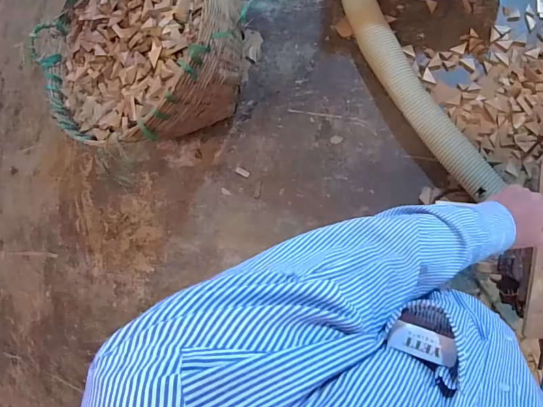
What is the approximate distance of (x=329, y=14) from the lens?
63.55 inches

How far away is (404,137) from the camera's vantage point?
1.470 m

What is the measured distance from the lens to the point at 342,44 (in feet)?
5.169

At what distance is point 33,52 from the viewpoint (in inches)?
53.84

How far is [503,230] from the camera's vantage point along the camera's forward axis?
522 mm

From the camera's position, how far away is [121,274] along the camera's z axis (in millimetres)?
1863

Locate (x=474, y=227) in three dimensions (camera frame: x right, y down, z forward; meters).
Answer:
(0.253, 0.031, 0.483)

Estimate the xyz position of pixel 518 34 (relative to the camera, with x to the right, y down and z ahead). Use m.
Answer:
(0.927, -0.669, 1.327)

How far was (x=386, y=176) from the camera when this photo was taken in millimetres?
1483

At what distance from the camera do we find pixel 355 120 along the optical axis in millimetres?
1537

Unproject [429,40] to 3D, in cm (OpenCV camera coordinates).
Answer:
(58.0, -62.7, 143.3)

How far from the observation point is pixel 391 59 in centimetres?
145.5
